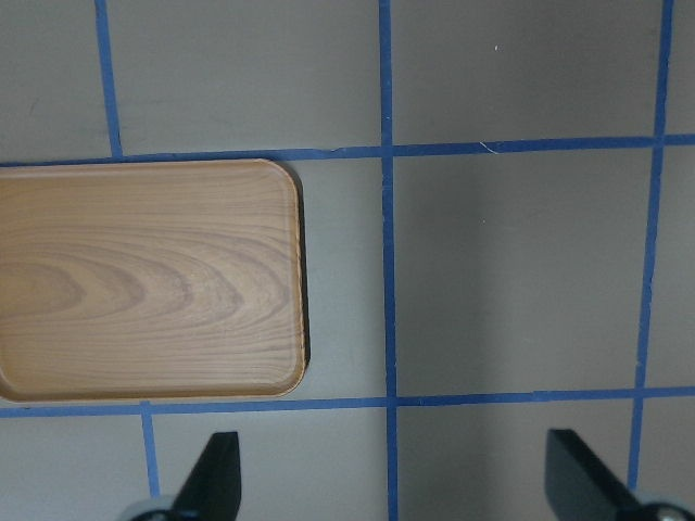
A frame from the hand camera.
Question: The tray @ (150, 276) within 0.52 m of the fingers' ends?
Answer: yes

